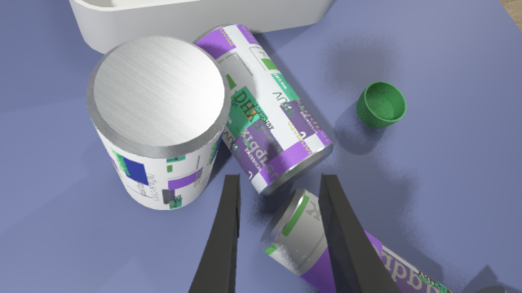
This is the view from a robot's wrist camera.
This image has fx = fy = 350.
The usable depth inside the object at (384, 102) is 16 mm.
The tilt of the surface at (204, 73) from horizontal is 0°.
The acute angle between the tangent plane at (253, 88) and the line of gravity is 78°.
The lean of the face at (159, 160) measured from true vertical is 2°.
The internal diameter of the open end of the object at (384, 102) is 39 mm.
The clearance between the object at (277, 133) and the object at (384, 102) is 66 mm.
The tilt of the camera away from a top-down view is 25°.
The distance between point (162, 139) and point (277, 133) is 96 mm.
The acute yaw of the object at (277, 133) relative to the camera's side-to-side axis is 55°.
